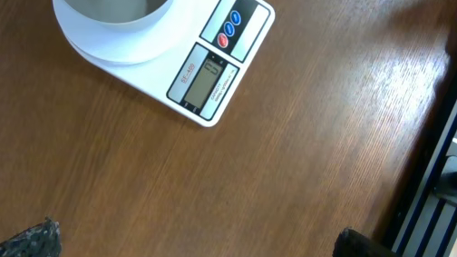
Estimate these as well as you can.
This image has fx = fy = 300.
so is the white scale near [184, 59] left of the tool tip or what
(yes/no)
Yes
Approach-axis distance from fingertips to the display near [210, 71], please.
24.5 cm
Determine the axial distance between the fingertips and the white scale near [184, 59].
24.7 cm
